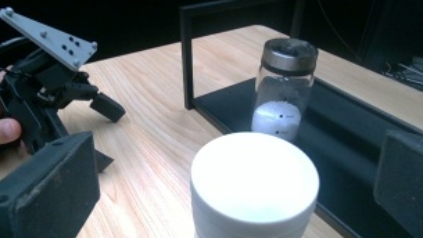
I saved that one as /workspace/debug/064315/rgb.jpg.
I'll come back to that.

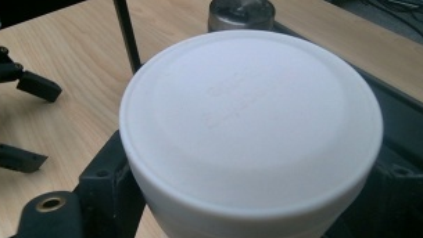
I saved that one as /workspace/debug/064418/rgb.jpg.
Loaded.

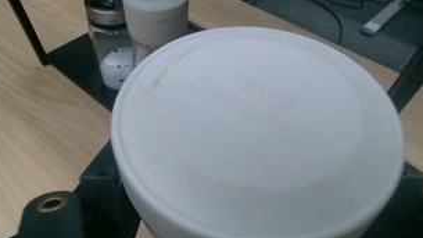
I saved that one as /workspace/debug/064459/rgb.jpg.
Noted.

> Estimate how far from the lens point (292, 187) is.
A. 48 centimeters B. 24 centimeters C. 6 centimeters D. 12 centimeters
C. 6 centimeters
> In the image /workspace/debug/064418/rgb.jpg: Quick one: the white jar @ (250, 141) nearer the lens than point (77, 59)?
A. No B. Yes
B. Yes
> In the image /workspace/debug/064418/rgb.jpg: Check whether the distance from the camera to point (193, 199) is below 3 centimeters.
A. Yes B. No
B. No
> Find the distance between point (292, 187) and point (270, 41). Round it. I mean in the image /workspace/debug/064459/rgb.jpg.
5 centimeters
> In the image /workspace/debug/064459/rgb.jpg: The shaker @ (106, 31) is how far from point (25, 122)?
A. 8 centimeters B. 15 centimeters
B. 15 centimeters
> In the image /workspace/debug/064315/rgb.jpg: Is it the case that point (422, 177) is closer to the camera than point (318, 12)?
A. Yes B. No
A. Yes
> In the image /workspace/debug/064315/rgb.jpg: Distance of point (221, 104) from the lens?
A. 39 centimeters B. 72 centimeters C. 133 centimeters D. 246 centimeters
A. 39 centimeters
